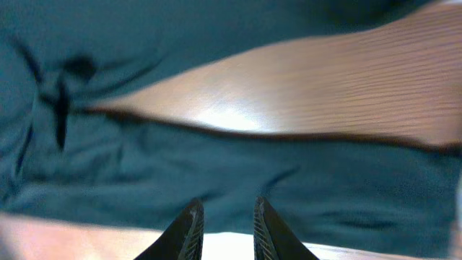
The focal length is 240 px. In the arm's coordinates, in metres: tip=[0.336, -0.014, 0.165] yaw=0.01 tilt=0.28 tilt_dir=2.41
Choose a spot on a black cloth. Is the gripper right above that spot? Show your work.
Black cloth: at (97, 169)
Spot straight below the gripper: (262, 123)
Error right in the image: about -0.236 m
Error up in the image: about -0.082 m
Image right, in the arm's axes = (cos(yaw), sin(yaw)) = (cos(0.01), sin(0.01)) = (1.000, 0.010)
Image up, in the arm's axes = (-sin(yaw), cos(yaw)) = (-0.010, 1.000)
Move = error right * image right + error up * image up = -0.236 * (1.000, 0.010) + (-0.082) * (-0.010, 1.000) = (-0.235, -0.084) m
Goal = tip + move = (0.336, -0.014) + (-0.235, -0.084) = (0.101, -0.098) m
Length of the move = sqrt((-0.235)^2 + (-0.084)^2) = 0.250 m
Lined up (within 0.02 m)? 0.250 >= 0.02, so no
